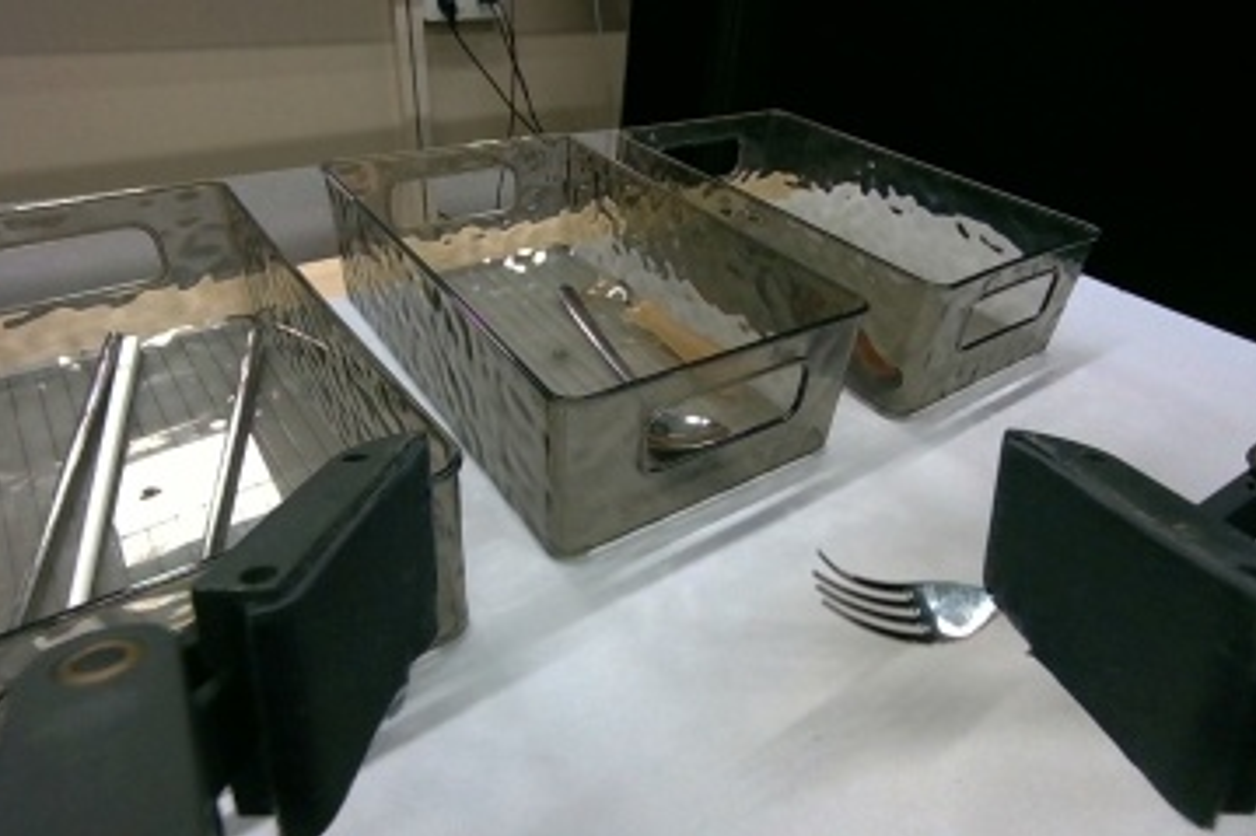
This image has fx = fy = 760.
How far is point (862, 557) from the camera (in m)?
0.31
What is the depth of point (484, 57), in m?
1.31
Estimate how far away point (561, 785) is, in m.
0.22
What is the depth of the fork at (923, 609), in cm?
26.7
